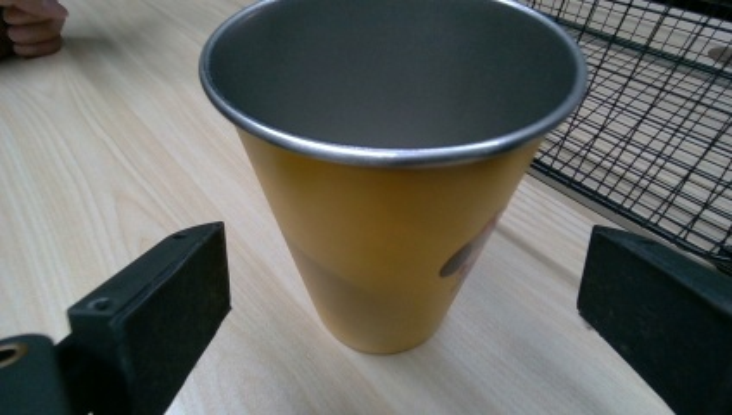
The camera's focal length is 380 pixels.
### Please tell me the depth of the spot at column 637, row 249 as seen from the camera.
Maybe 0.075 meters.

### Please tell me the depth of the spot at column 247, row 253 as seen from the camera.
Maybe 0.184 meters.

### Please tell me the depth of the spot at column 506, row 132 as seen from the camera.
Maybe 0.110 meters.

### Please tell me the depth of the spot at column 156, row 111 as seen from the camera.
Maybe 0.267 meters.

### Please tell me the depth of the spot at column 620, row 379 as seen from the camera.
Maybe 0.143 meters.

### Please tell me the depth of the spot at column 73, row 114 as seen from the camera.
Maybe 0.263 meters.

